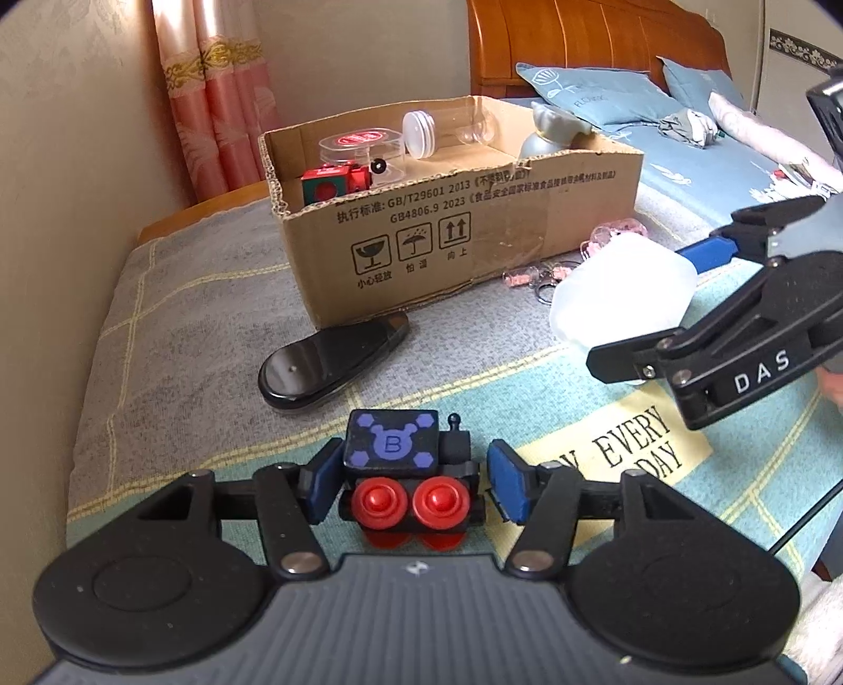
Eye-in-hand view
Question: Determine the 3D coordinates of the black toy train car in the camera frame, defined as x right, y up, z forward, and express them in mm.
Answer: (-4, -38, 131)

